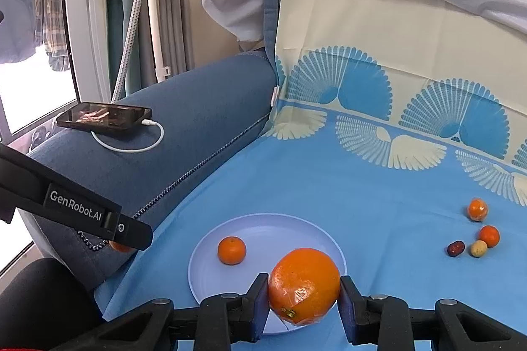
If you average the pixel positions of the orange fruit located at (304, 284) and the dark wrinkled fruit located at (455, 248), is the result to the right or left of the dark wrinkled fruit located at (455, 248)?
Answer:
left
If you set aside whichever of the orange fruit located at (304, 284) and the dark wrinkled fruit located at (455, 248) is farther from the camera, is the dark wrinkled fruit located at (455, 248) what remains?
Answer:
no
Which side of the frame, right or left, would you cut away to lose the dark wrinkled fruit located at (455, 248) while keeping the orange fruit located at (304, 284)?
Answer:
right
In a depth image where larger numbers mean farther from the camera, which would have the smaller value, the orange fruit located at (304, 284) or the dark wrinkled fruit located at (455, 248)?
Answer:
the orange fruit
